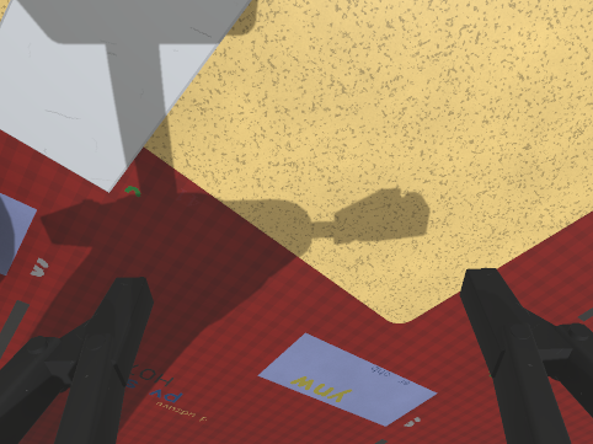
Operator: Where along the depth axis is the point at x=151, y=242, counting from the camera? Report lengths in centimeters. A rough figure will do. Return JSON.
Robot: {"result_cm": 22}
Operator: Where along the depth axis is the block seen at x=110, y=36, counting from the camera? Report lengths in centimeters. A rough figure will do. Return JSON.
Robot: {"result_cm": 13}
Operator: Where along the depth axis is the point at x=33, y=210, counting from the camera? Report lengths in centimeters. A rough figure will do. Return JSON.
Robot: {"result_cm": 21}
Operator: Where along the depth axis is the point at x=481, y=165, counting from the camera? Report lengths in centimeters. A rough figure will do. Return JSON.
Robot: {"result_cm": 19}
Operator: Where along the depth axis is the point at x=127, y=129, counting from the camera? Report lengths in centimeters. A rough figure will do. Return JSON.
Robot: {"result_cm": 15}
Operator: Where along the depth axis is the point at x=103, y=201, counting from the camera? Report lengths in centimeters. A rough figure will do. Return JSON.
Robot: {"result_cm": 20}
